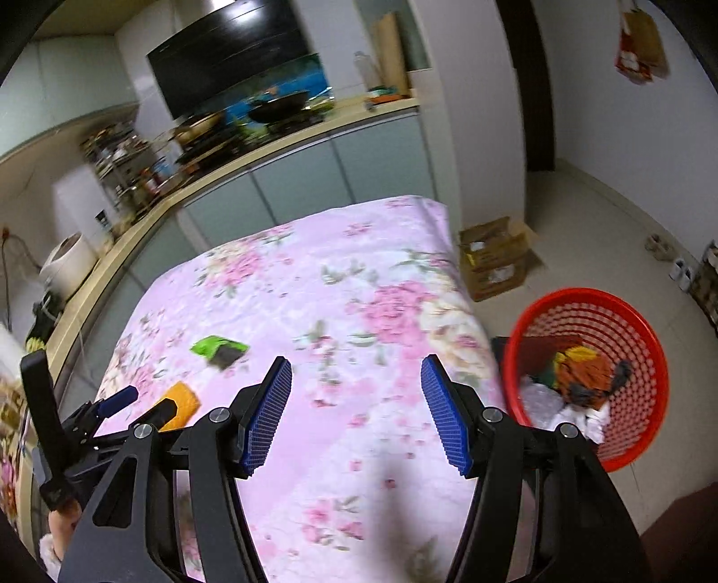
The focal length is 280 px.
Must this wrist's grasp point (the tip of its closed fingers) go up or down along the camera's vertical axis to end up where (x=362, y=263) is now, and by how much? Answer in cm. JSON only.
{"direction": "up", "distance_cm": 7.7}

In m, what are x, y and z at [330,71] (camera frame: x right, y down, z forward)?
(-0.143, -1.237, 1.161)

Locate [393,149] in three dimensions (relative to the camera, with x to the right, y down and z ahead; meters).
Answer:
(0.156, -0.605, 1.035)

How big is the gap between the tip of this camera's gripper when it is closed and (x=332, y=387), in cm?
12.8

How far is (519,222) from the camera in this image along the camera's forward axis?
0.996 meters

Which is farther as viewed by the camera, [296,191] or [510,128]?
[296,191]

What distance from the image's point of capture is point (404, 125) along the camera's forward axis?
3.171ft

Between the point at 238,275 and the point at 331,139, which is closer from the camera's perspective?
the point at 238,275

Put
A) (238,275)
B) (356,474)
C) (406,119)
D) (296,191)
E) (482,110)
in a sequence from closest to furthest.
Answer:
(356,474) → (238,275) → (482,110) → (406,119) → (296,191)

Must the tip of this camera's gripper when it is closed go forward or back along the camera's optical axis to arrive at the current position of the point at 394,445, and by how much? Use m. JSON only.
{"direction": "forward", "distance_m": 0.060}

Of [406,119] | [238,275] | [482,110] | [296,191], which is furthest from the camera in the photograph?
[296,191]

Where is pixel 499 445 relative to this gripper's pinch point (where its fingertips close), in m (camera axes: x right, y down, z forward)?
(0.038, 0.005, -0.069)

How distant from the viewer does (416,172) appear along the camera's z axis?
112.1cm

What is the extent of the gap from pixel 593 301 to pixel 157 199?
1.707 meters

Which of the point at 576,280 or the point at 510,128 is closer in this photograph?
the point at 510,128

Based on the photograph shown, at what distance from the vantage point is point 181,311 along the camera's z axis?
0.421 meters

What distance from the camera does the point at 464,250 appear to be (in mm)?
1021

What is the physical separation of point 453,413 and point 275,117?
4.468 ft

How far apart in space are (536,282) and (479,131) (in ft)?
2.256

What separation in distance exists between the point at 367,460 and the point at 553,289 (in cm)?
116.8

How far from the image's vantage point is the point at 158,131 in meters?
1.133

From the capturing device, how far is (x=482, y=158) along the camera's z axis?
830 mm

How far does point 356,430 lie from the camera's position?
0.209 m

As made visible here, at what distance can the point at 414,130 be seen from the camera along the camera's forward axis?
0.983 metres

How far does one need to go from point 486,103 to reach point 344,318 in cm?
89.4

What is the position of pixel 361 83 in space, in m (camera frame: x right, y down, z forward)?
(0.027, -1.195, 1.226)

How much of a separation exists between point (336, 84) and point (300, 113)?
355mm
